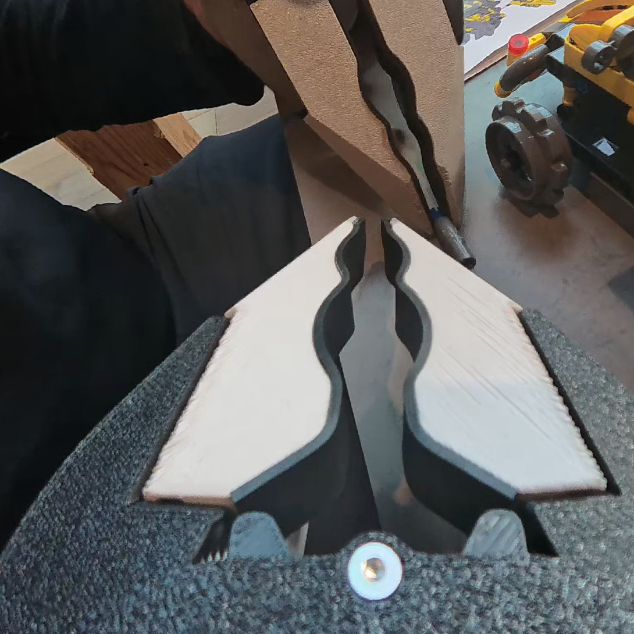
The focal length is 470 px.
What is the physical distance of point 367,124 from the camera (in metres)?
0.158

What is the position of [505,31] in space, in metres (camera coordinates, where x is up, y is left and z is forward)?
(0.143, -0.094, 0.209)

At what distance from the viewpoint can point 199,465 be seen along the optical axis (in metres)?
0.072

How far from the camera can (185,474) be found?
71 millimetres

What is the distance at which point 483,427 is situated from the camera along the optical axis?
0.235 feet

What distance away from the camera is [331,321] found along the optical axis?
10.0 centimetres

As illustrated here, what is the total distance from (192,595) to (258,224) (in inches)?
13.89

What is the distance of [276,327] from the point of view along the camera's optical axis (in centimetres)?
9.5

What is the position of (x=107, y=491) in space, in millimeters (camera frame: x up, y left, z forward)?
(-23, 27, 70)

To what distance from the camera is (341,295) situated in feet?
0.338

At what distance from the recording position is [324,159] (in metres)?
0.223

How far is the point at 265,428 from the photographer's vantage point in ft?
0.250

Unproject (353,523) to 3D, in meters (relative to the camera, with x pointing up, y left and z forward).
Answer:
(-0.062, -0.013, 0.151)

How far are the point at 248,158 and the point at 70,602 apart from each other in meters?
0.407
